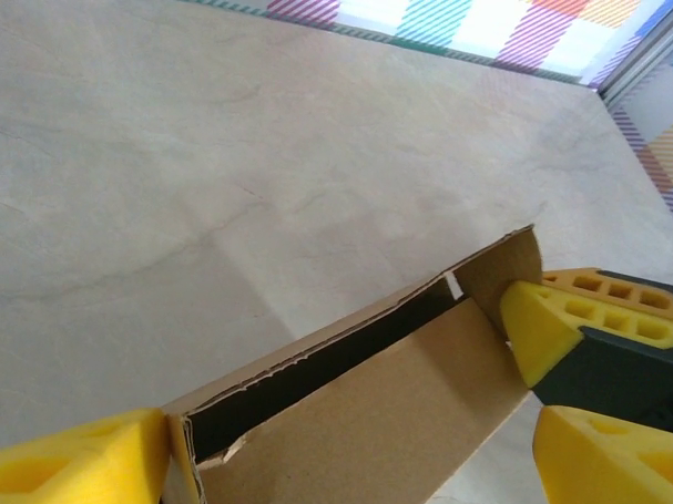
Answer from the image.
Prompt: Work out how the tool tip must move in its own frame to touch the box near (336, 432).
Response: Left 0.5 centimeters; down 3.6 centimeters; forward 3.4 centimeters

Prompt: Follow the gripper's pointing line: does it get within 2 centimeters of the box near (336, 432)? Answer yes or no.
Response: No

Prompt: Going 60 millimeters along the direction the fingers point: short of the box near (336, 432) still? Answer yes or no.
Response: No

